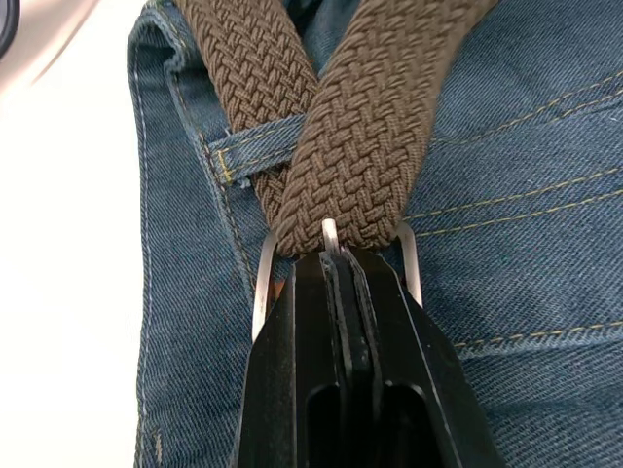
the prong at pixel (330, 233) z-depth: 0.09 m
camera-to-buckle at pixel (261, 291) distance: 0.09 m
pixel (116, 277) range from camera: 0.13 m
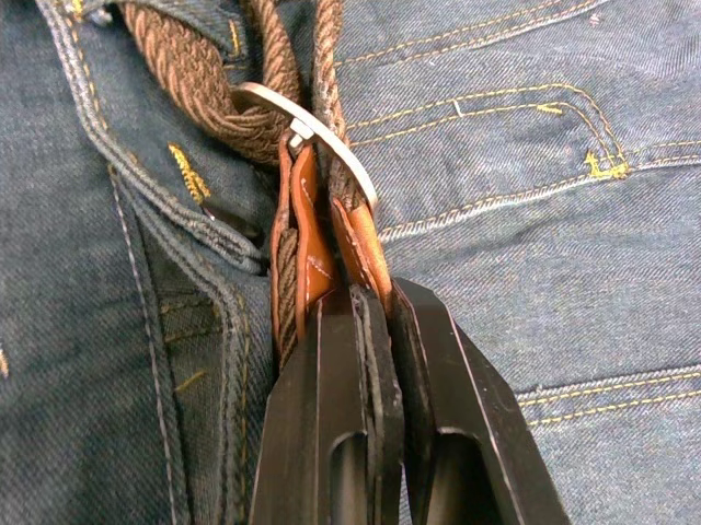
the buckle at pixel (312, 138) z-depth: 0.10 m
camera-to-pixel (566, 112) distance: 0.16 m
pixel (352, 196) range from camera: 0.09 m
